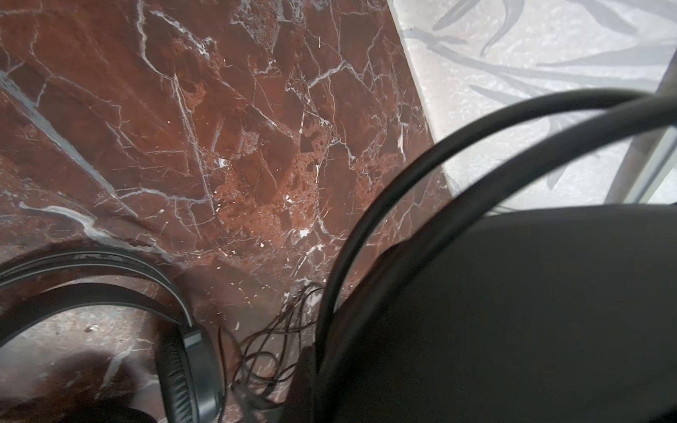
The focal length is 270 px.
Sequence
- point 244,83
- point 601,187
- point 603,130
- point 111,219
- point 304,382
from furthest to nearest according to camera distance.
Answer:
point 601,187
point 244,83
point 111,219
point 304,382
point 603,130

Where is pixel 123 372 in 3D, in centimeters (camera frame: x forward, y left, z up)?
(28.2, 23.4, -16.3)

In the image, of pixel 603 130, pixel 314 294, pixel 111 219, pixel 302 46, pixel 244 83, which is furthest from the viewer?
pixel 314 294

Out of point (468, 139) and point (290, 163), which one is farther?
point (290, 163)

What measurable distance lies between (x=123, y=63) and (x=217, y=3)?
0.11 meters

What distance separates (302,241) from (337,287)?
0.35m

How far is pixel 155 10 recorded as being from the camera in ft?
0.74

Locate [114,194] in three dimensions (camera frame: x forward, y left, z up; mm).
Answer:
(237, 207, 14)

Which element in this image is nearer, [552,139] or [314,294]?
[552,139]

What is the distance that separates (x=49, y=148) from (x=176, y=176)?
0.10 metres

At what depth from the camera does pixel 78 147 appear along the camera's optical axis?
0.21 metres

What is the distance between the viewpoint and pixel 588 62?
433 millimetres

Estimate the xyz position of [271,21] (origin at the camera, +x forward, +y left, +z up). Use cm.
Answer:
(30.7, 7.9, 20.7)

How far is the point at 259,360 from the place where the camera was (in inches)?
17.07

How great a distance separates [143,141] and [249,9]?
0.569ft

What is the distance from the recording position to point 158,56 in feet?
0.77

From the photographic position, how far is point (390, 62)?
49.4 centimetres

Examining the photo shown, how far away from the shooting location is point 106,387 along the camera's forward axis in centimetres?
27.3

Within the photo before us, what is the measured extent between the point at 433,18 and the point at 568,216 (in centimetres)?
52.6

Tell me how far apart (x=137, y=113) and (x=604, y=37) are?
1.956 feet

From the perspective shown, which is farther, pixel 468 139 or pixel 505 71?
pixel 505 71

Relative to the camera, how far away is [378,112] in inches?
19.72

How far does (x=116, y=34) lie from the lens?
0.21m
